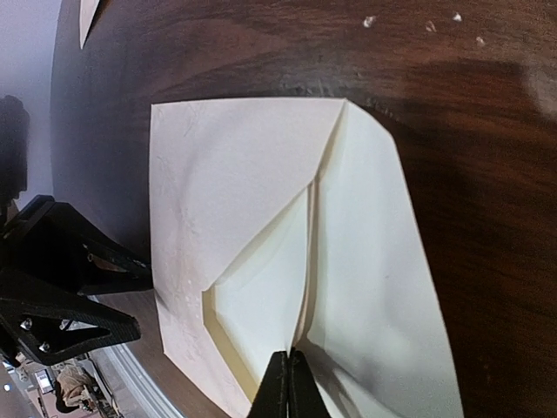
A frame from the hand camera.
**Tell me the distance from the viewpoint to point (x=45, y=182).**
Its depth is about 501 mm.

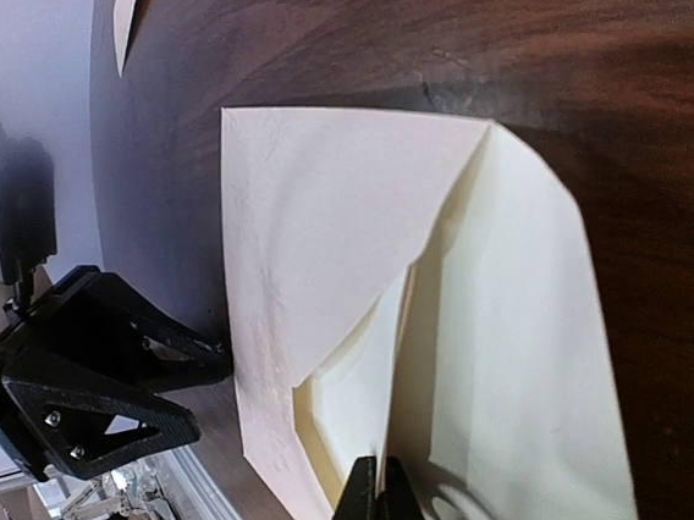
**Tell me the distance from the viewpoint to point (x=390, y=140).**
Its depth is about 76 mm.

